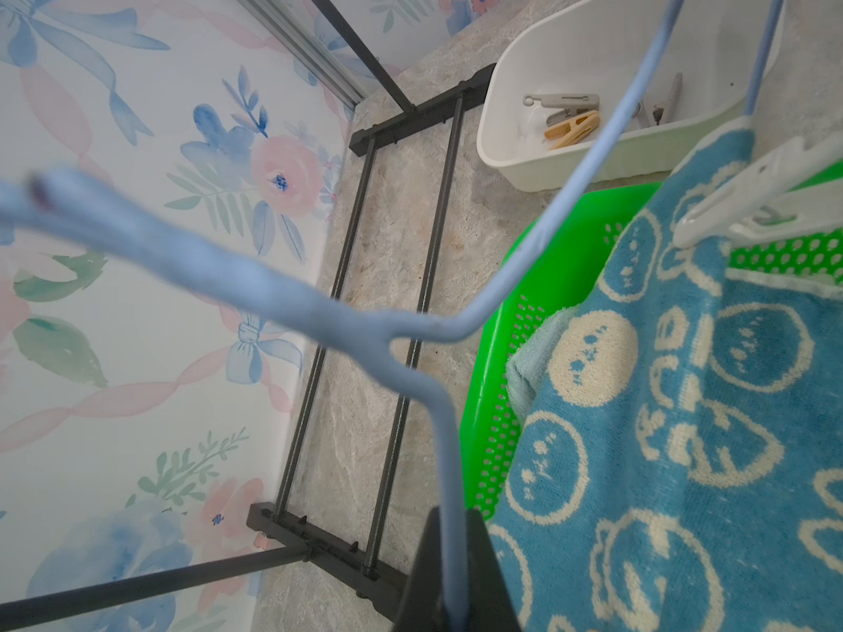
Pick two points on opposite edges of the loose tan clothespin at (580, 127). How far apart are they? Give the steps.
Actual span ≈ 5.9 cm
Edge pixels: (546, 140), (601, 120)
Span in pixels = √((601 − 546)² + (140 − 120)²) = 59 px
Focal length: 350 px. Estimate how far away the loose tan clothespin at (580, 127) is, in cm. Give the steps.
Distance from the camera = focal length × actual span / span in pixels = 350 × 5.9 / 59 = 35.0 cm
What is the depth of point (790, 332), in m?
0.167
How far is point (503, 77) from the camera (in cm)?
39.0
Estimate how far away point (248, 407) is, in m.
0.520
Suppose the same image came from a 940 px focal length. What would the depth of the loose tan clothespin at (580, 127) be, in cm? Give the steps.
Distance from the camera = focal length × actual span / span in pixels = 940 × 5.9 / 59 = 94.0 cm
